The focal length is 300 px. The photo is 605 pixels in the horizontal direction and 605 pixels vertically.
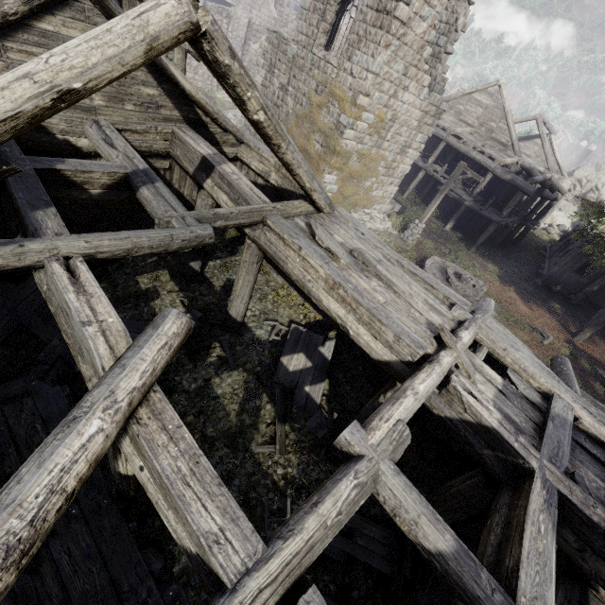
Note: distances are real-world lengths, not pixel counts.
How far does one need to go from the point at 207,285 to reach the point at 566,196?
45.2 meters

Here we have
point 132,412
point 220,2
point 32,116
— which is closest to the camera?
point 132,412

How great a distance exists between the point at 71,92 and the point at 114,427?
3.44 m

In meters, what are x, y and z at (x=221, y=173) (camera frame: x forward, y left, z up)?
(7.45, 1.99, 3.18)

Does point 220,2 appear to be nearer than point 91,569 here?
No

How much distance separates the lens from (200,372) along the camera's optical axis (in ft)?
28.4

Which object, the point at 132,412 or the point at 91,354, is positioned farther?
the point at 91,354

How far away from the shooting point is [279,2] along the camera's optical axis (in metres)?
34.5

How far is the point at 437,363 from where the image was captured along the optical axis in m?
5.07

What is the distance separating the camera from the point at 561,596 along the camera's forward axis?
5984mm

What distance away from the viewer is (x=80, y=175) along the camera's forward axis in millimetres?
5590

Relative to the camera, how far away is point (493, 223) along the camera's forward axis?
19.9 metres

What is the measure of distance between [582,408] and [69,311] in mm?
8509

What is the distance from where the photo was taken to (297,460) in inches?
300

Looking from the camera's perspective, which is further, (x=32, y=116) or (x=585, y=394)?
(x=585, y=394)

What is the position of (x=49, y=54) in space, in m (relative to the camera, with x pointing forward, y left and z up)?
(3.04, 2.55, 2.50)

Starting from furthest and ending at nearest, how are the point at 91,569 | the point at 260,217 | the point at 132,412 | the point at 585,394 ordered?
the point at 585,394 → the point at 260,217 → the point at 91,569 → the point at 132,412

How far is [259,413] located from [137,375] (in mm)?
5799

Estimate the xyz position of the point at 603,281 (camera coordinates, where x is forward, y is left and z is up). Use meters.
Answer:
(18.77, -18.68, 1.32)

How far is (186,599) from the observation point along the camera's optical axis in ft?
18.6

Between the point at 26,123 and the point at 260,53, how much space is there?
3320cm

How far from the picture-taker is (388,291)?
254 inches

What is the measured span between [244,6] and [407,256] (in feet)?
134
